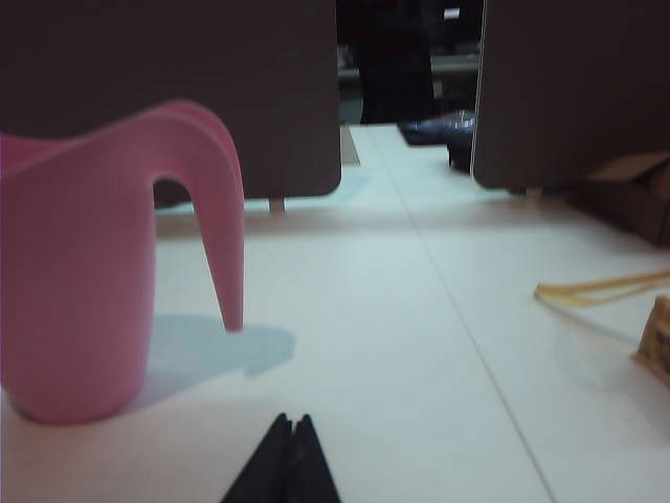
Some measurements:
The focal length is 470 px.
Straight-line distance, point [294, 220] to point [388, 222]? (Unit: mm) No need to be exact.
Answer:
Estimated: 139 mm.
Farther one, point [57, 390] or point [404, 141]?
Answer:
I'd go with point [404, 141].
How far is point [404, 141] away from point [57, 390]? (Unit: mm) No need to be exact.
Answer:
It's about 1009 mm.
